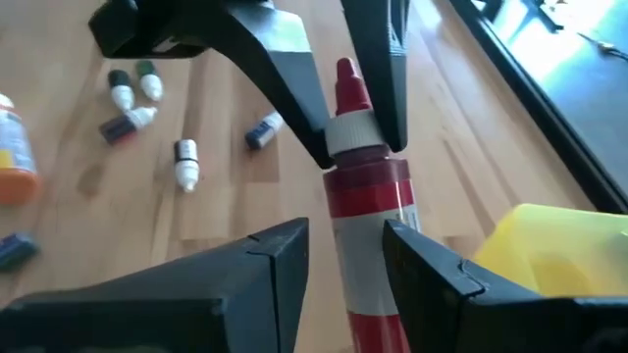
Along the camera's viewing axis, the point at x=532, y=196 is 0.321 m out.
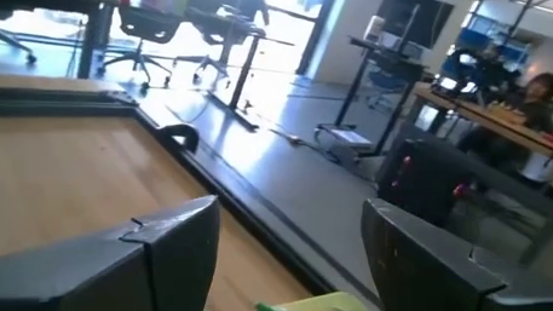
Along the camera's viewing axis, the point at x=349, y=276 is 2.032 m out.
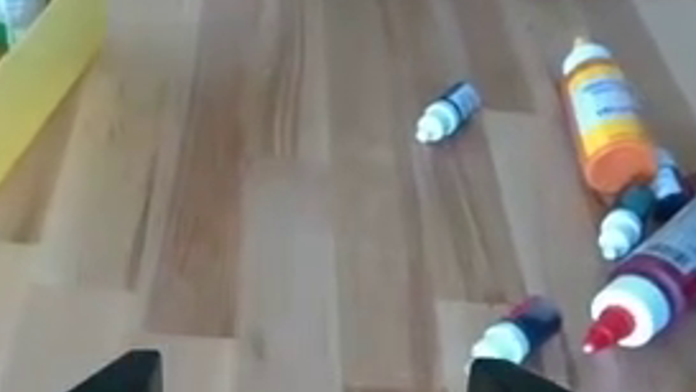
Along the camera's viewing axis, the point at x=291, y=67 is 0.493 m out.
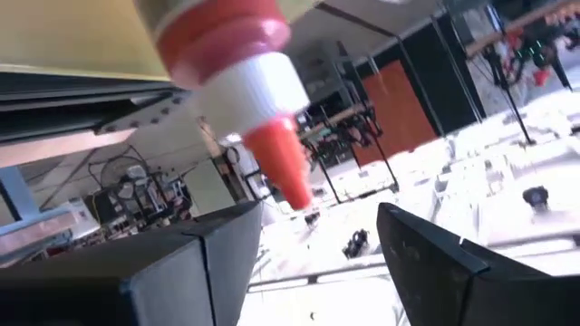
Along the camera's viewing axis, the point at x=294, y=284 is 3.555 m out.
